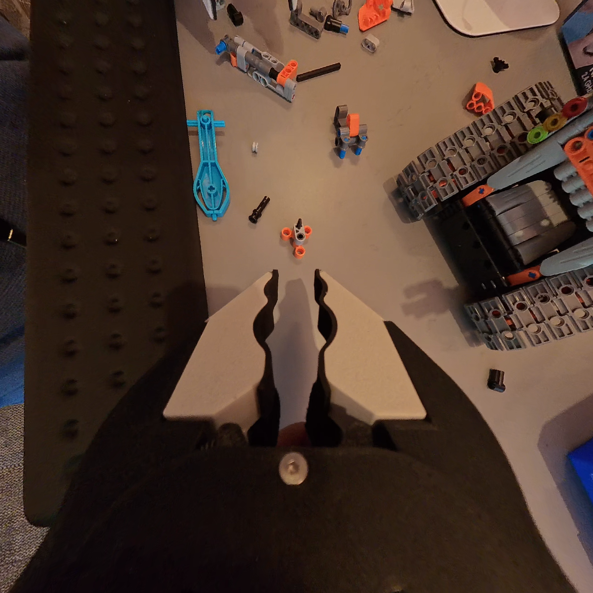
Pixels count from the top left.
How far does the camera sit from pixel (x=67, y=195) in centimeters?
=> 15.8 cm
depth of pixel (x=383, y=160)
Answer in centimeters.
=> 22.5 cm
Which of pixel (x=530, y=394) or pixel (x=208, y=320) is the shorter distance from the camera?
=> pixel (x=208, y=320)
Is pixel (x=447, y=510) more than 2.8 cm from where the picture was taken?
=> yes
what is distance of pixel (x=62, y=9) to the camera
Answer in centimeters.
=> 18.3 cm
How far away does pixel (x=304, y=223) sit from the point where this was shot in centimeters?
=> 20.2 cm
